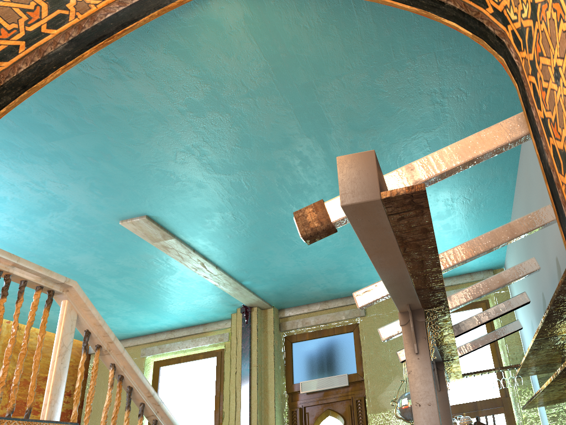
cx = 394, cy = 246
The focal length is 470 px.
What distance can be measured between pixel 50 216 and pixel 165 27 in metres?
3.21

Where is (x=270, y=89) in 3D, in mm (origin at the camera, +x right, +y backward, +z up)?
(-1133, -4128, 1374)

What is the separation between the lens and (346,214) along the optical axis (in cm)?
207

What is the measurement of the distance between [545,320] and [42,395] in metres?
9.03

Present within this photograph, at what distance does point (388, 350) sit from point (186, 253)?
399cm

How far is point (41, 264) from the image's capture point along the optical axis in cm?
637

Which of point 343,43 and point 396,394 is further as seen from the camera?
point 396,394

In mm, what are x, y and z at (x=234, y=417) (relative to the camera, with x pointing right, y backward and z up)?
(-2830, -8354, -3035)

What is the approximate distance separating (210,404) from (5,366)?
6.11 meters

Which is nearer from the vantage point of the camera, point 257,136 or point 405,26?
point 405,26

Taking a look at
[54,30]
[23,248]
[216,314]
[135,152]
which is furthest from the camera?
[216,314]

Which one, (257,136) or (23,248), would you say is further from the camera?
(23,248)

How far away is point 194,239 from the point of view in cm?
634

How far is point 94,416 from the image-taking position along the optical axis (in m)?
9.14

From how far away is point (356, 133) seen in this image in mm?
4834

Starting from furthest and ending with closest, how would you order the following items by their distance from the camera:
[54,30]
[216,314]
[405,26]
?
[216,314] > [405,26] > [54,30]

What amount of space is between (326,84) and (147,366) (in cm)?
784

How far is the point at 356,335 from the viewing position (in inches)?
356

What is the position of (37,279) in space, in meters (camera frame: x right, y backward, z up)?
(-2.80, -3.67, -0.26)

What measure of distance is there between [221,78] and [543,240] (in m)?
3.62

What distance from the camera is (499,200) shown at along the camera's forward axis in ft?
21.5

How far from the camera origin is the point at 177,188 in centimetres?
524

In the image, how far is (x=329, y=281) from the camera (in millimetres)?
8362
